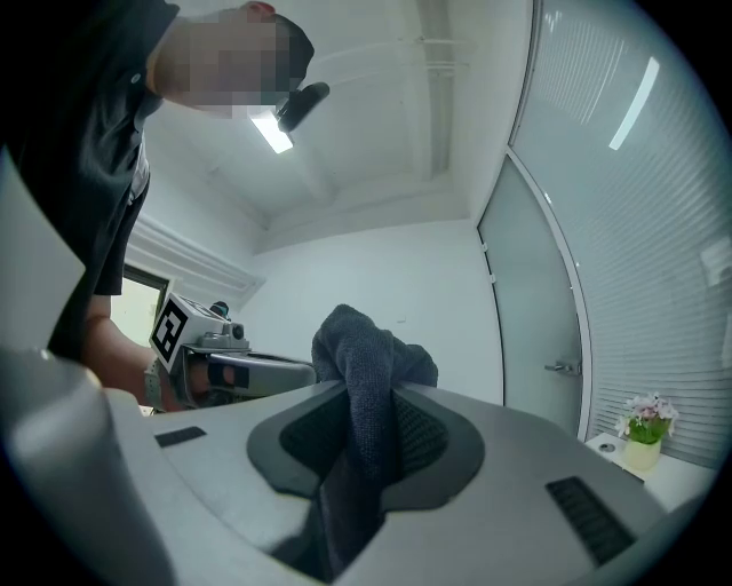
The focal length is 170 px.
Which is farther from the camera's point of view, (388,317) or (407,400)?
(388,317)

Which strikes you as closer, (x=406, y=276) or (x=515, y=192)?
(x=515, y=192)

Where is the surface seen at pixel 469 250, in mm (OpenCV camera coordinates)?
(1073, -449, 1624)

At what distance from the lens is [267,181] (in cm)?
206.8

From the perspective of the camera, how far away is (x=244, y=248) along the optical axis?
2345mm

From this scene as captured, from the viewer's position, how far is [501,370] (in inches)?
49.78

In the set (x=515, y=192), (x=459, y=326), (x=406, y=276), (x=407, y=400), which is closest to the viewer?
(x=407, y=400)

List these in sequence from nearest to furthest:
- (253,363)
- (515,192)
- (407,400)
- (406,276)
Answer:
(407,400) → (253,363) → (515,192) → (406,276)

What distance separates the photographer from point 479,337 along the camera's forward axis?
4.593 feet

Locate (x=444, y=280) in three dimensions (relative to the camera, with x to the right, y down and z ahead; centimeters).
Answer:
(76.8, -11.9, 162.5)

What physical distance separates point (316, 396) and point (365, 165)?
2.74m

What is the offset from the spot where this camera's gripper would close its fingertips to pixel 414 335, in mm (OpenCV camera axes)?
(458, 355, 1470)

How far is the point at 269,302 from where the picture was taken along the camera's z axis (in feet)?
7.20

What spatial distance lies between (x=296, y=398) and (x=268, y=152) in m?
2.73

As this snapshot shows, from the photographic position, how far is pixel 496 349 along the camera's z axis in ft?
4.35

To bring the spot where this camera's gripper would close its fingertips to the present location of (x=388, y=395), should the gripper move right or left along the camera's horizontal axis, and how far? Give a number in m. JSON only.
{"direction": "right", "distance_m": 0.019}

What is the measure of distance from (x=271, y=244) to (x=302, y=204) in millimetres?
838

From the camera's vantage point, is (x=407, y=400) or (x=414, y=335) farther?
(x=414, y=335)

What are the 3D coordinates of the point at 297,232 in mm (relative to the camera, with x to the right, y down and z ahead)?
(-1044, -909, 2428)

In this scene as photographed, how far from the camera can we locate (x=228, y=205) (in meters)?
2.00

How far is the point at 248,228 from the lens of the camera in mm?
2404

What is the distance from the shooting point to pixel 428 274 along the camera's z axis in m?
1.69

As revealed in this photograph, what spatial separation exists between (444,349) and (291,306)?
1809mm

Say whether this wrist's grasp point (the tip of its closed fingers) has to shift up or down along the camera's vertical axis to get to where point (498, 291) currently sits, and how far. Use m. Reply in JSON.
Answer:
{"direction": "up", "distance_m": 0.069}

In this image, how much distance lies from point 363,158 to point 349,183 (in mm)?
474

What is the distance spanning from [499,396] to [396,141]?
3.05 metres

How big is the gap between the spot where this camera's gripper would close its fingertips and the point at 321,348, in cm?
2.8
